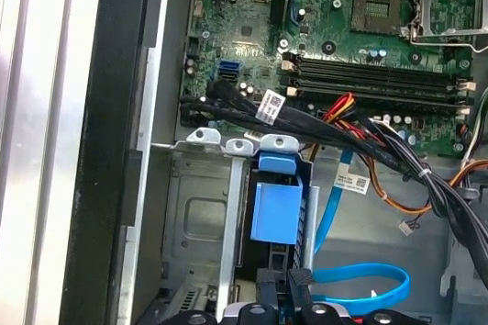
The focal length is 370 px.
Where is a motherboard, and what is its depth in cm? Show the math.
Position in the image: (306, 10)
Edges: (190, 21), (470, 39)
Span in pixels = √((470 - 190)² + (39 - 21)²) = 281 px
Actual span ≈ 23.4 cm
Distance from the camera = focal length · actual span / span in pixels = 370 · 23.4 / 281 = 30.8 cm
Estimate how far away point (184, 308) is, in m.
0.260
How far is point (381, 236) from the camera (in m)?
0.320
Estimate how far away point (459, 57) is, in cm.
31.1
